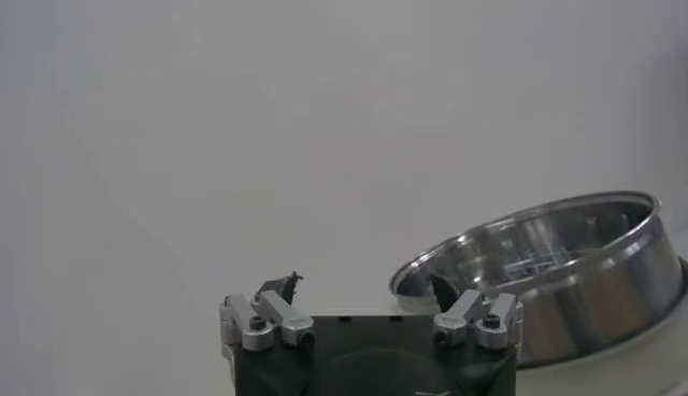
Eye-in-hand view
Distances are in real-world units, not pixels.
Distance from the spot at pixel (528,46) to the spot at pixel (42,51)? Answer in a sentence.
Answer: I get 90.0 cm.
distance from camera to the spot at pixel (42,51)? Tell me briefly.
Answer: About 60.5 cm.
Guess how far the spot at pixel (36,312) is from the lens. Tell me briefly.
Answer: Roughly 61.7 cm from the viewpoint.
